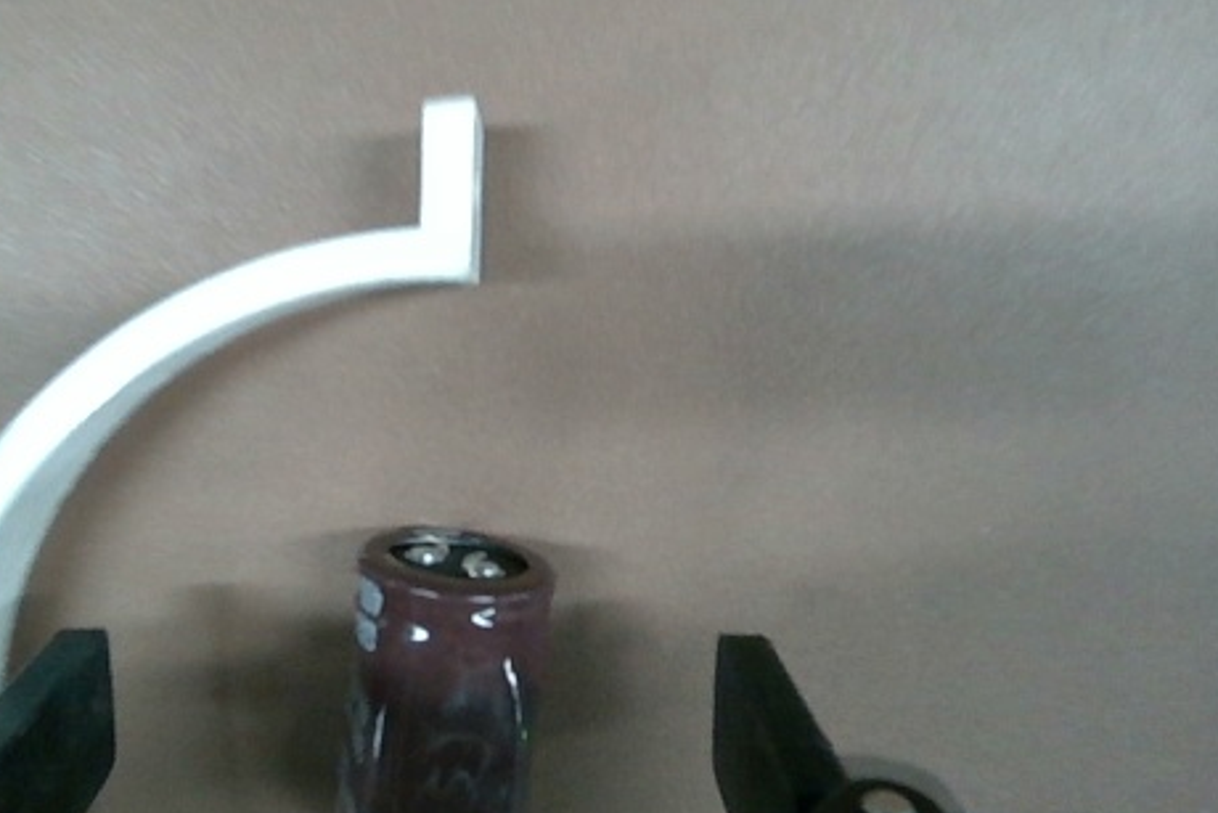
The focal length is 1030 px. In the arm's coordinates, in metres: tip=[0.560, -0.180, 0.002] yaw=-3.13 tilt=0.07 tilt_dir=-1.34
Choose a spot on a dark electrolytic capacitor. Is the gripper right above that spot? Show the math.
Dark electrolytic capacitor: at (448, 718)
Spot straight below the gripper: (412, 690)
Gap right in the image ~ 0.006 m
Gap up in the image ~ 0.004 m
Image right, in the arm's axes = (cos(yaw), sin(yaw)) = (cos(-3.13), sin(-3.13)) = (-1.000, -0.012)
Image up, in the arm's axes = (-sin(yaw), cos(yaw)) = (0.012, -1.000)
Move = gap right * image right + gap up * image up = 0.006 * (-1.000, -0.012) + 0.004 * (0.012, -1.000) = (-0.006, -0.004) m
Goal = tip + move = (0.560, -0.180) + (-0.006, -0.004) = (0.554, -0.184) m
Distance to move = sqrt((-0.006)**2 + (-0.004)**2) = 0.007 m
Lined up (within 0.02 m)? 0.007 < 0.02, so yes
